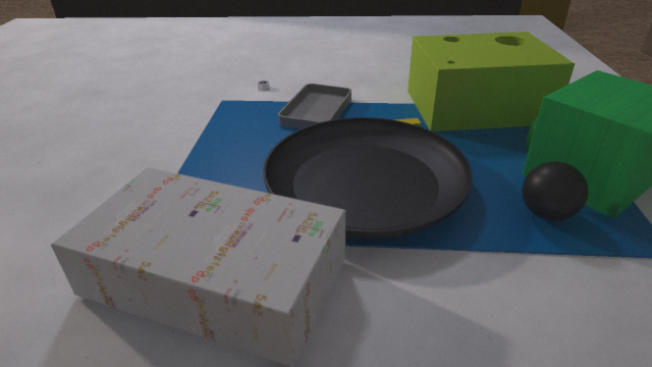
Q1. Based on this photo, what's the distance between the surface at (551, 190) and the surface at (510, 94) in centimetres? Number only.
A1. 15.2

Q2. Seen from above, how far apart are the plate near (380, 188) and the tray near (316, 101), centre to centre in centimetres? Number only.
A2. 14.4

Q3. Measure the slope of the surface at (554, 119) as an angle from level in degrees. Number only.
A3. 90

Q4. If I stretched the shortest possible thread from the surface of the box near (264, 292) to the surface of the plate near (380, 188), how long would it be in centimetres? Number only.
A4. 0.7

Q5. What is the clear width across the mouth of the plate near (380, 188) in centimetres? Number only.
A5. 16.0

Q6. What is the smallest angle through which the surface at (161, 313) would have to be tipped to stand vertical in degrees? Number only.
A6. 0

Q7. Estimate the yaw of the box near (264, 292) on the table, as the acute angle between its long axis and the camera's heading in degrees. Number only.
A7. 69

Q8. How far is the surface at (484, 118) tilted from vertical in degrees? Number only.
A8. 0

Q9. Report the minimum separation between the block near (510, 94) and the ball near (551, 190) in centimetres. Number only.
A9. 11.3

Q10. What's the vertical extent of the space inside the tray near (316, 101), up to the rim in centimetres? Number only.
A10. 0.9

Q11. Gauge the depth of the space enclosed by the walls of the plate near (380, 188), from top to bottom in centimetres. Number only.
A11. 1.7

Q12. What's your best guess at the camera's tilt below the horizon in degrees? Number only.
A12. 35

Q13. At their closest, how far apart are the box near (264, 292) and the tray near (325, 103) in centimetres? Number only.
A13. 15.9

